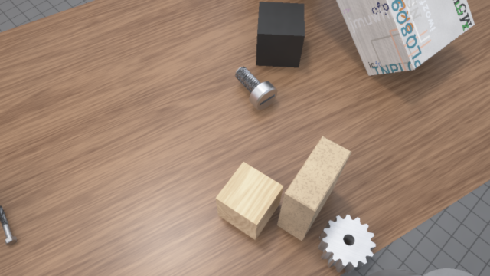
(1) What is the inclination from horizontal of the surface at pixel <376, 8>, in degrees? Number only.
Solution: 90
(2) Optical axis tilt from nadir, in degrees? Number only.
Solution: 31
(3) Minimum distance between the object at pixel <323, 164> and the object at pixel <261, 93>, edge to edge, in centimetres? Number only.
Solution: 7
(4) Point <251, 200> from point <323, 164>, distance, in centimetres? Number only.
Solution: 5
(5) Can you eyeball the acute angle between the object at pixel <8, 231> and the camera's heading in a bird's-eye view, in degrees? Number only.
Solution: 34
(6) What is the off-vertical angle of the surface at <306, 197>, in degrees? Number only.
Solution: 90
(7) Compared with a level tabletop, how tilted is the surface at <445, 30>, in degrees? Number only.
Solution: 41
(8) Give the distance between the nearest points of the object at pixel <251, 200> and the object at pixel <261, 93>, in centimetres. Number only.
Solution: 6
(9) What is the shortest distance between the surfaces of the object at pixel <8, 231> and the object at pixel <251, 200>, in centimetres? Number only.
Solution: 14
